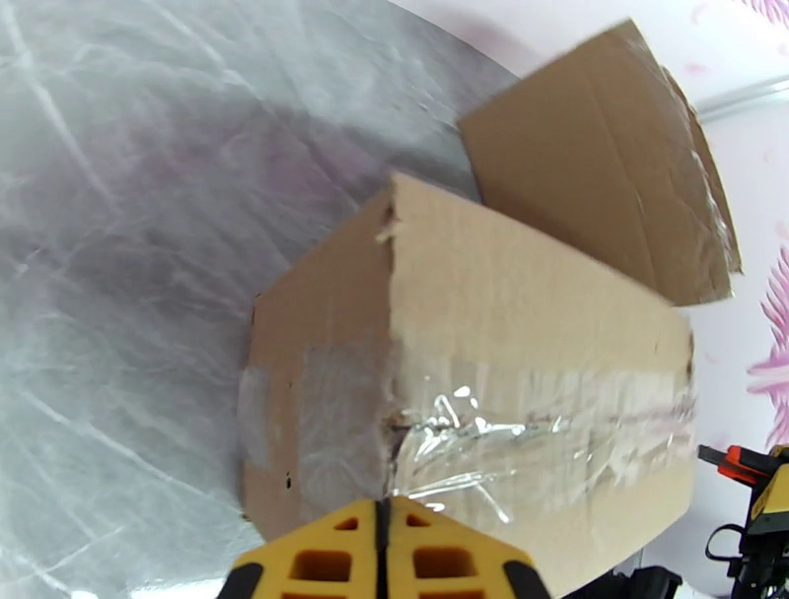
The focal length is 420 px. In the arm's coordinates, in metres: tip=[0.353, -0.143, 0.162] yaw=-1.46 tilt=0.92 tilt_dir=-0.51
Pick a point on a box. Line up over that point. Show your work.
Box: at (450, 359)
Spot straight below the gripper: (321, 487)
Offset right in the picture ~ 0.016 m
Offset up in the picture ~ 0.037 m
Picture right, in the arm's axes = (cos(yaw), sin(yaw)) = (cos(-1.46), sin(-1.46)) = (0.111, -0.994)
Picture up, in the arm's axes = (-sin(yaw), cos(yaw)) = (0.994, 0.111)
Move = offset right * picture right + offset up * picture up = 0.016 * (0.111, -0.994) + 0.037 * (0.994, 0.111) = (0.039, -0.012) m
New position = tip + move = (0.353, -0.143) + (0.039, -0.012) = (0.392, -0.155) m
Length of the move = sqrt(0.039**2 + (-0.012)**2) = 0.041 m
Lined up already (within 0.02 m)? 0.041 >= 0.02, so no
